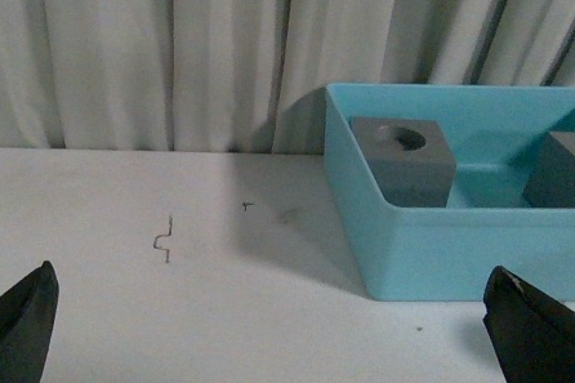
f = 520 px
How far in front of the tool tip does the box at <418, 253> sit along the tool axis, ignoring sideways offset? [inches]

9.1 inches forward.

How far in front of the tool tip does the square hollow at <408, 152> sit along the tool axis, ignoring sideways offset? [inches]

13.3 inches forward.

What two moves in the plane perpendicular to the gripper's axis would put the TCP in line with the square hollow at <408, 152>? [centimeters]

Move the gripper 17.1 centimeters right and 15.8 centimeters down.

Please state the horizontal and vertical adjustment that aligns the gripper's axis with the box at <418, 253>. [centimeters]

The sideways and vertical offset from the gripper's axis to the box at <418, 253> is 15.0 centimeters right and 18.9 centimeters down.

